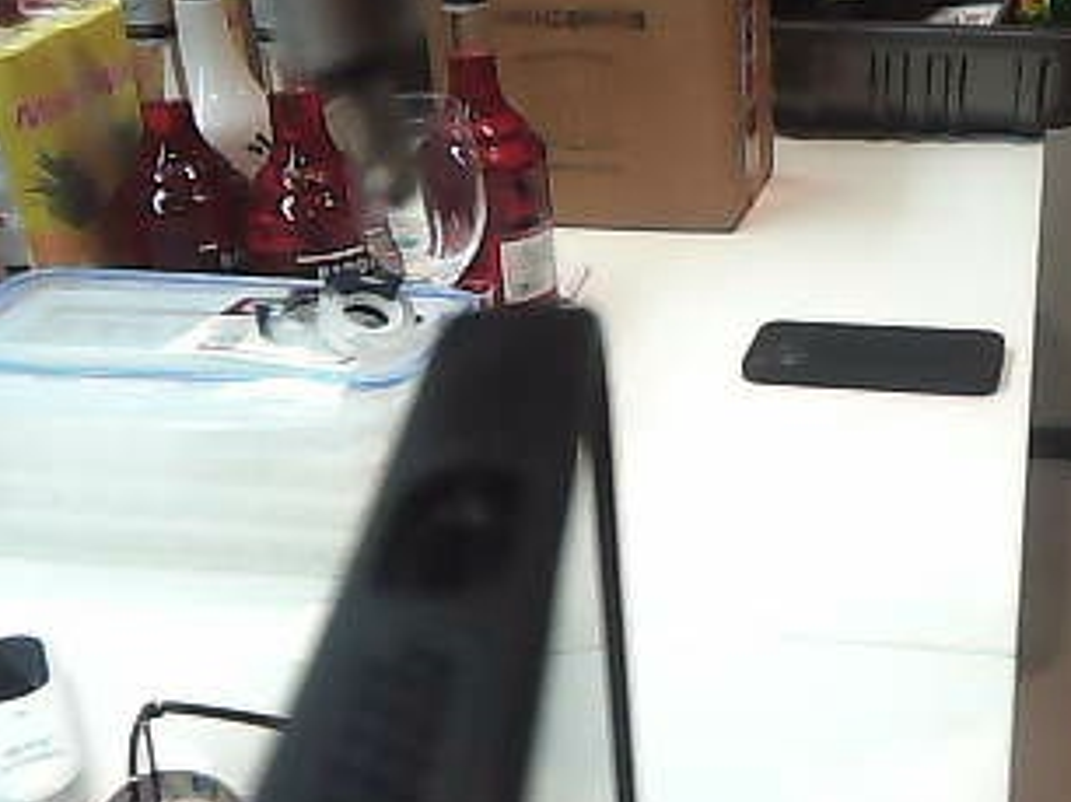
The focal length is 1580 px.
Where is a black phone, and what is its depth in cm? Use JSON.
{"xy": [796, 351], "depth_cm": 103.2}
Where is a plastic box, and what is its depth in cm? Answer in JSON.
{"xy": [75, 422], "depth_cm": 80.9}
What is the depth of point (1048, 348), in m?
2.304
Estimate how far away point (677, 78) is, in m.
1.218
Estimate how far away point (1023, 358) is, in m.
1.021
